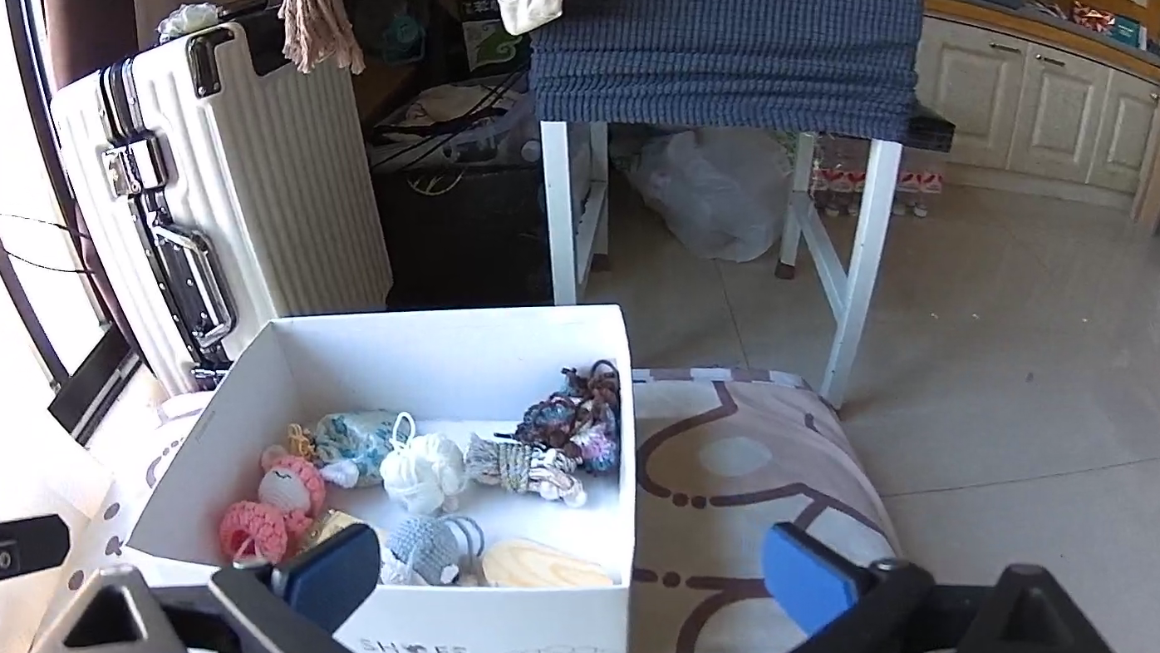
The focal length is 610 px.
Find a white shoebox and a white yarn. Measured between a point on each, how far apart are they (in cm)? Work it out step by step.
White shoebox: pixel (464, 371), depth ≈ 49.9 cm
White yarn: pixel (422, 472), depth ≈ 41.9 cm
Offset across the image ≈ 7.3 cm
Depth offset = 49.9 - 41.9 = 8.0 cm
Total distance = √(offset across the image² + depth offset²) = √(7.3² + 8.0²) = 10.8 cm
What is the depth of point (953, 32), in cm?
112.7
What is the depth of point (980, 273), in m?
1.012
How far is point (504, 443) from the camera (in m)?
0.458
